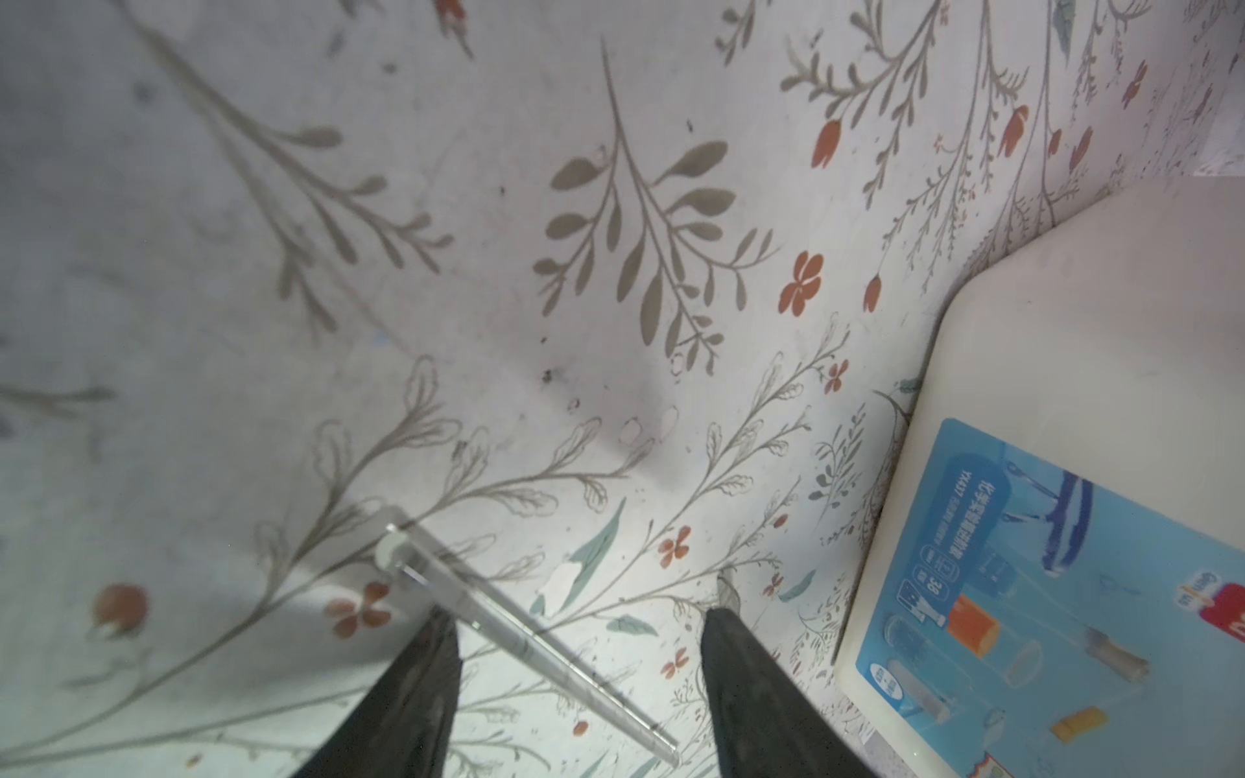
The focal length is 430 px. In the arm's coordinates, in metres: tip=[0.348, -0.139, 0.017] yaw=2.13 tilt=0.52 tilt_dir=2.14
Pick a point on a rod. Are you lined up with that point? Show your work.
Rod: at (526, 640)
Going straight down, the gripper lands at: (547, 576)
Offset right in the image ≈ -0.007 m
Offset up in the image ≈ -0.018 m
Image right, in the arm's axes = (cos(yaw), sin(yaw)) = (cos(2.13), sin(2.13)) = (-0.531, 0.848)
Image up, in the arm's axes = (-sin(yaw), cos(yaw)) = (-0.848, -0.531)
Move = offset right × image right + offset up × image up = -0.007 × (-0.531, 0.848) + (-0.018) × (-0.848, -0.531) = (0.019, 0.004) m
New position = tip + move = (0.348, -0.139) + (0.019, 0.004) = (0.367, -0.135) m
Length of the move = √(0.019² + 0.004²) = 0.019 m
Lined up (within 0.02 m)? 0.019 < 0.02, so yes
